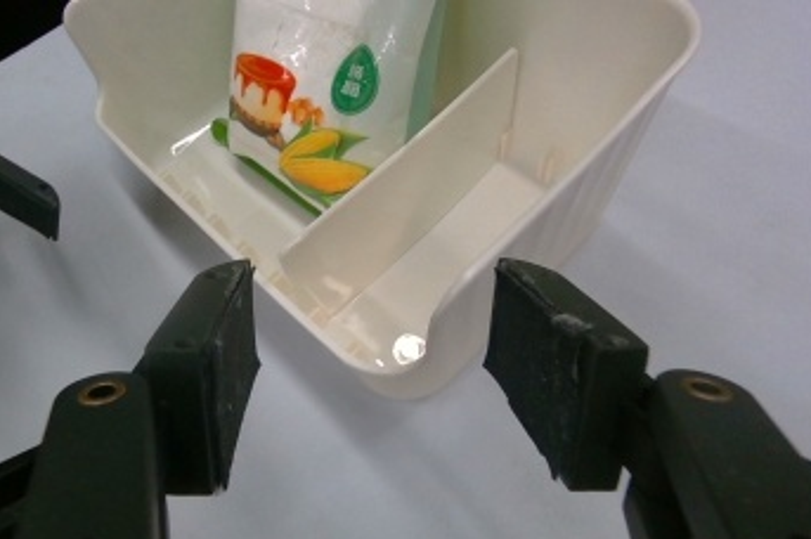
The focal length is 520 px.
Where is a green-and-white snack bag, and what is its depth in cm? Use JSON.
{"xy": [332, 65], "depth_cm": 21.5}
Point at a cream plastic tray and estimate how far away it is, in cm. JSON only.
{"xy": [559, 67], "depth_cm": 19.3}
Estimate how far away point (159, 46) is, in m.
0.271
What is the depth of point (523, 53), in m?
0.202
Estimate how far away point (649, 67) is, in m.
0.163
